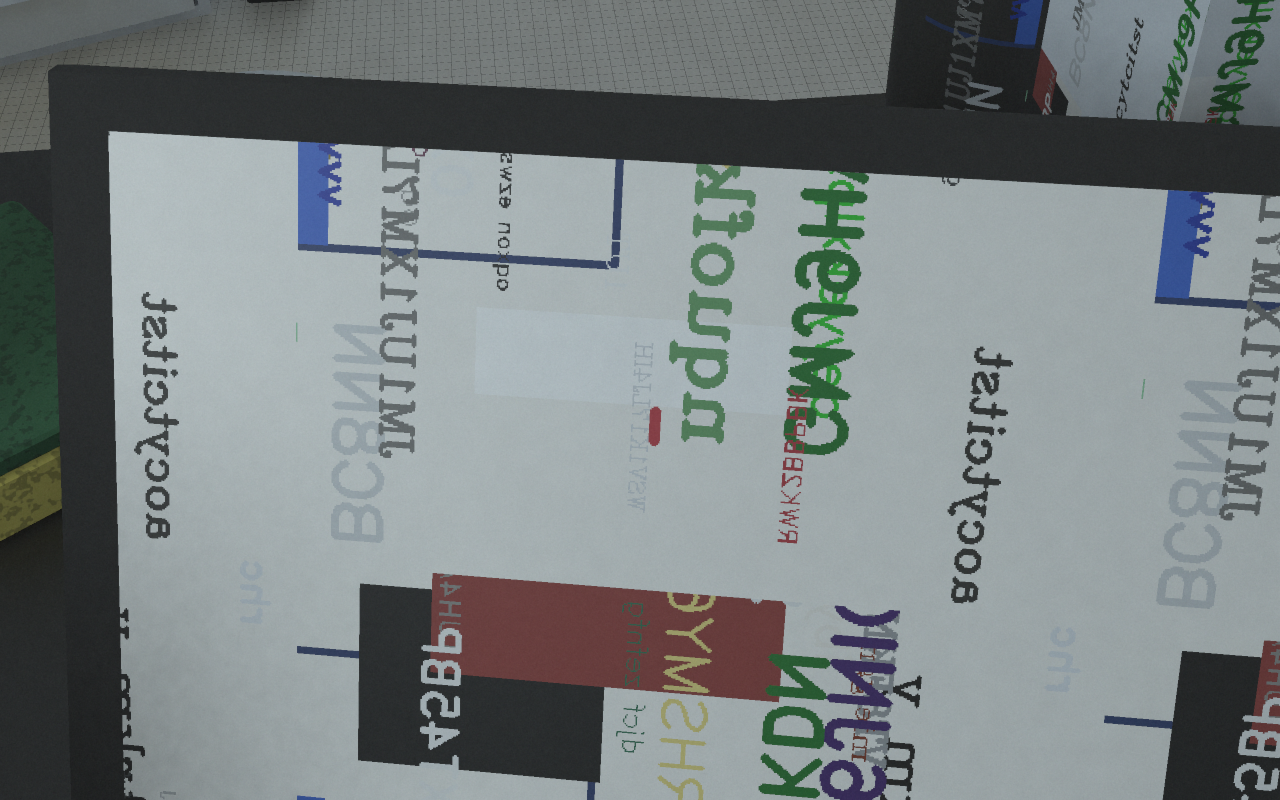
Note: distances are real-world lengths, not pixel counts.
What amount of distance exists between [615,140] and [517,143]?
0.045 ft

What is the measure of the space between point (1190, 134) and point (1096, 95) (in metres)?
0.103

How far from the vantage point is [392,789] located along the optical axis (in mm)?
238

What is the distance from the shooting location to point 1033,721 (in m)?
0.225

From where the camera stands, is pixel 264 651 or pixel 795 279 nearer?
pixel 795 279

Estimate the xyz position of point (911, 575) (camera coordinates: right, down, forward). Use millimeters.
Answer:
(39, 25, 222)

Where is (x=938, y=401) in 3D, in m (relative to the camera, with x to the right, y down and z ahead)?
(0.042, 0.000, 0.216)

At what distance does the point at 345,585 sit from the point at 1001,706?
9.9 centimetres

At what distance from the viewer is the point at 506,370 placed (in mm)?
222

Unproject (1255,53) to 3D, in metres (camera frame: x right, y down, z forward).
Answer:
(0.105, -0.059, 0.262)

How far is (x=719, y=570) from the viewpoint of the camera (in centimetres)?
22.5

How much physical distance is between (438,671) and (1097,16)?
0.591ft

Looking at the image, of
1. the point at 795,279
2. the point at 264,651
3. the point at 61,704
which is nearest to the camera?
the point at 795,279

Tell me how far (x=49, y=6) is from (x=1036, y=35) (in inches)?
70.05

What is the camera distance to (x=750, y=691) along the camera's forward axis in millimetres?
228

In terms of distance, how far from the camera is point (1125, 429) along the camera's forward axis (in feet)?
0.704

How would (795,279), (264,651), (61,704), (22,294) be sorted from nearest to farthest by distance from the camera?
(795,279) < (264,651) < (61,704) < (22,294)

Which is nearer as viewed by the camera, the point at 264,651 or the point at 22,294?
the point at 264,651

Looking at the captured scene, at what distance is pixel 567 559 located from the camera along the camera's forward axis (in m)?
0.227

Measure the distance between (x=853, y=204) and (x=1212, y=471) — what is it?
6.2 cm

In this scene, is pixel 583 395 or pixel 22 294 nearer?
pixel 583 395

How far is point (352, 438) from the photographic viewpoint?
0.743 ft

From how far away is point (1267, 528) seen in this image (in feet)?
0.706
